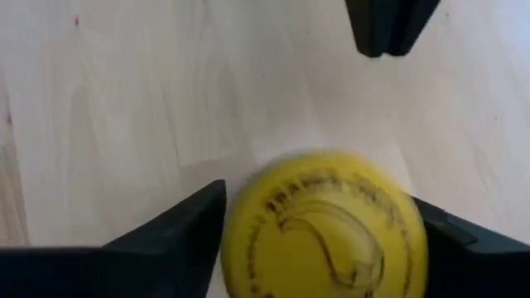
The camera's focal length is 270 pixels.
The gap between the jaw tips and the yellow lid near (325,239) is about 54 mm.
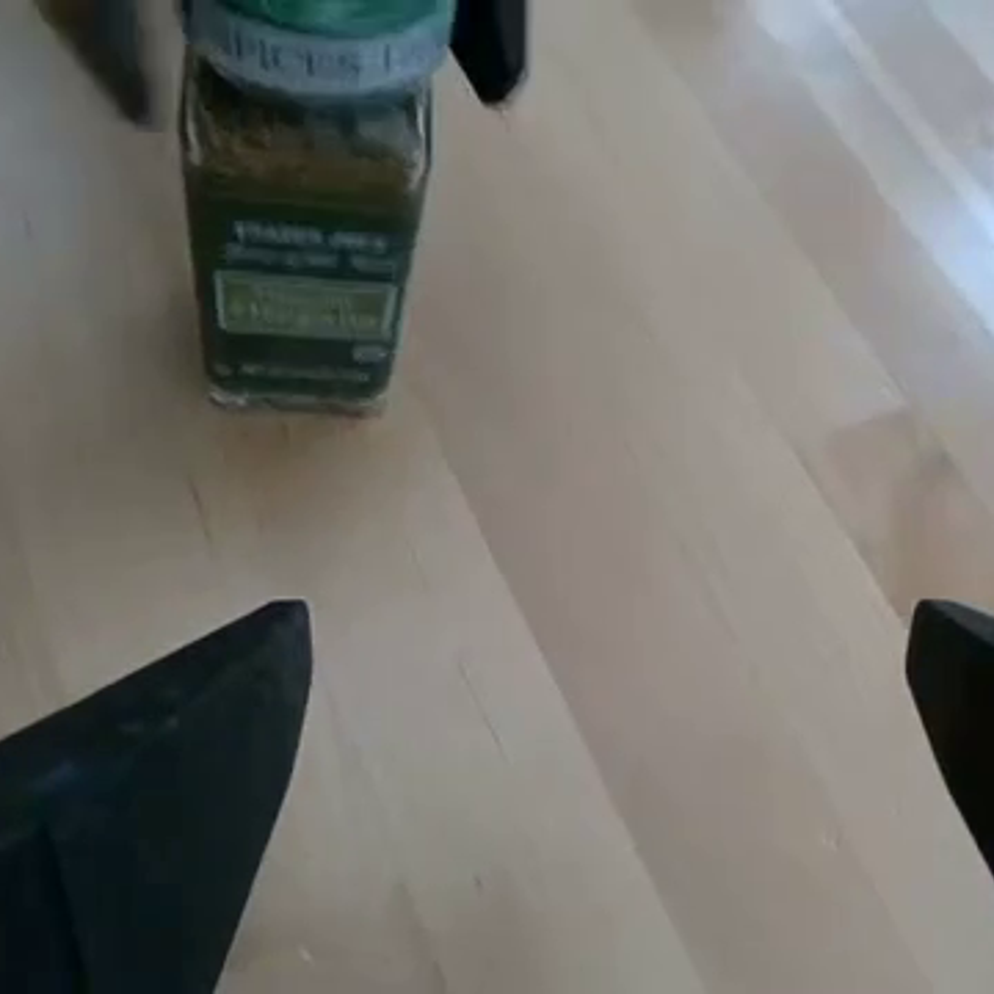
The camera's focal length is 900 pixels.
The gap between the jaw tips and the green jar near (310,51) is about 97 mm.
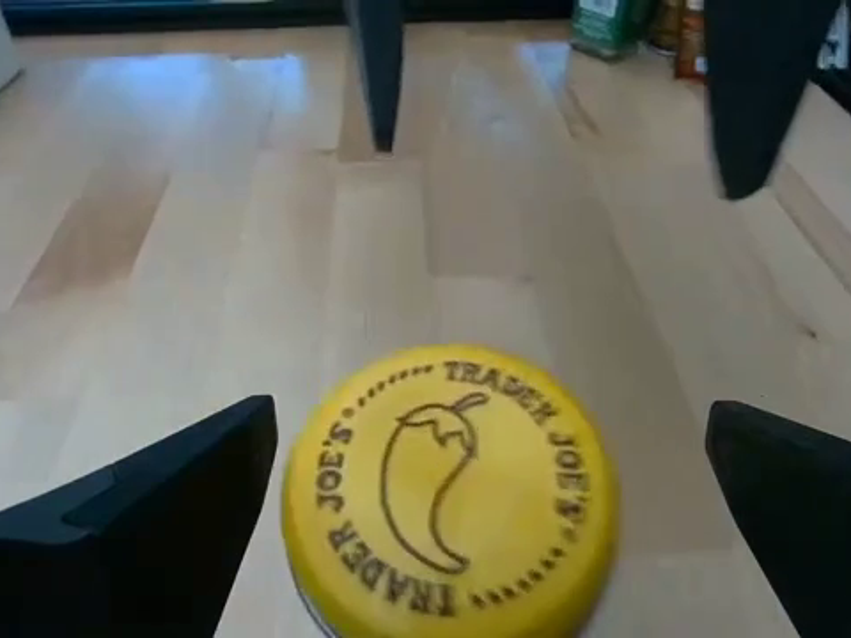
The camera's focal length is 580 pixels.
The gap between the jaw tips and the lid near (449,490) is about 34 mm.
